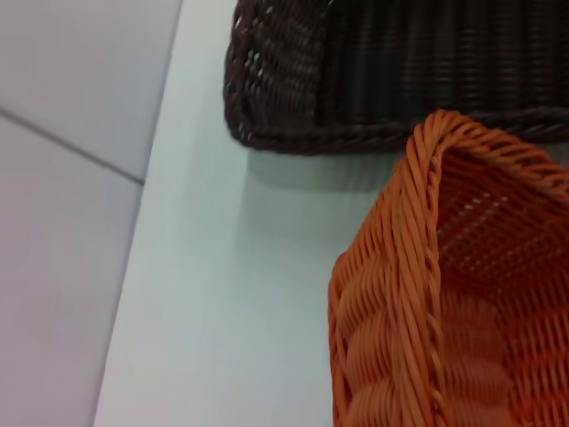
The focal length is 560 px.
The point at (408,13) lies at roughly 17.2 in from the camera.
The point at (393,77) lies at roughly 16.6 in from the camera.
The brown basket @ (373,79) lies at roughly 17.0 in from the camera.
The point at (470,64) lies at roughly 15.4 in from the camera.
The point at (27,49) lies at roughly 17.9 in from the camera.
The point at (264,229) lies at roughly 18.4 in from the camera.
